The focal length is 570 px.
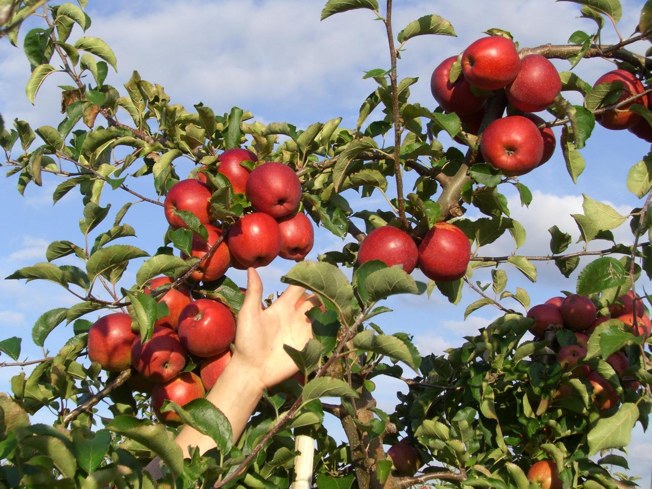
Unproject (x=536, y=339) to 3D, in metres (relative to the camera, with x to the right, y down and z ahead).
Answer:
(1.07, 0.48, 2.91)

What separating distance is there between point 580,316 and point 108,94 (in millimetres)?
2420

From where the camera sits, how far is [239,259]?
6.76ft

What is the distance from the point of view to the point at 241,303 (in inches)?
83.6

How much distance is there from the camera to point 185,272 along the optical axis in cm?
199

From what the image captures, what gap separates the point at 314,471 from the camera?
101 inches

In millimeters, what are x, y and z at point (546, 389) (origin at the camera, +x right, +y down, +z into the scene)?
(946, 623, 2447)

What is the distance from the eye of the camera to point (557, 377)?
243 cm

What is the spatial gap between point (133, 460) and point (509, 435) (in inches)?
72.6

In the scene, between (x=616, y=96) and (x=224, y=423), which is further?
(x=616, y=96)

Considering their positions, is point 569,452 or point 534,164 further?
point 569,452

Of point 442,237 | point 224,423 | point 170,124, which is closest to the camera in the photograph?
point 224,423

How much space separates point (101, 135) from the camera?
238 cm

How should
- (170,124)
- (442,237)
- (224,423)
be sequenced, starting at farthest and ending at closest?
(170,124) > (442,237) > (224,423)

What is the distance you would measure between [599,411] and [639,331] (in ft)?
1.28

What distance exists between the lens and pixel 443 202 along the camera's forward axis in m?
2.11

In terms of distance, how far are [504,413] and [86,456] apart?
1960mm

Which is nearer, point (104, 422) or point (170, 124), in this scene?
point (104, 422)

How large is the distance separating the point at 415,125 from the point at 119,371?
1.46 m

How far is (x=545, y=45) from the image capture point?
225cm

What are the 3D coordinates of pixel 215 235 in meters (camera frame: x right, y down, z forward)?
(-0.40, -0.03, 2.07)

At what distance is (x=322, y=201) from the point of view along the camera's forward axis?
7.80ft

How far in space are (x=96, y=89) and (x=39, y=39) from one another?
1.05 feet
